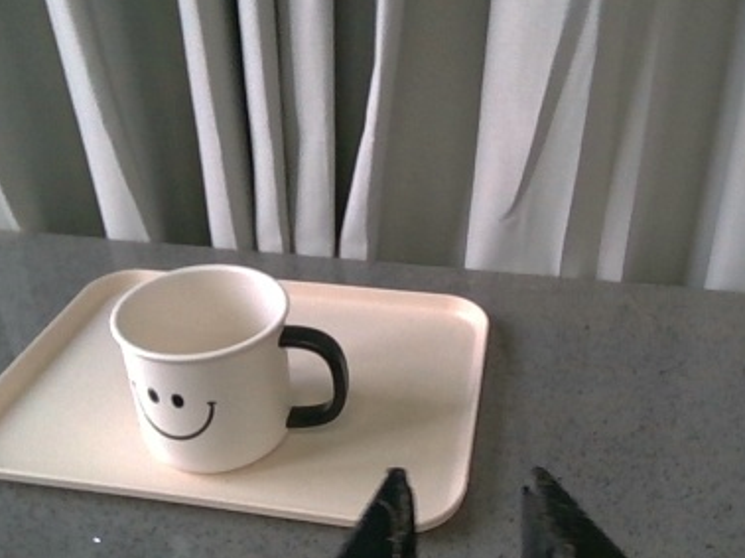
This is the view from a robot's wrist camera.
Work out how far the gripper fingertips are from the mug. Report lengths in centimetres. Answer in JSON.
=> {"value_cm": 41.4}
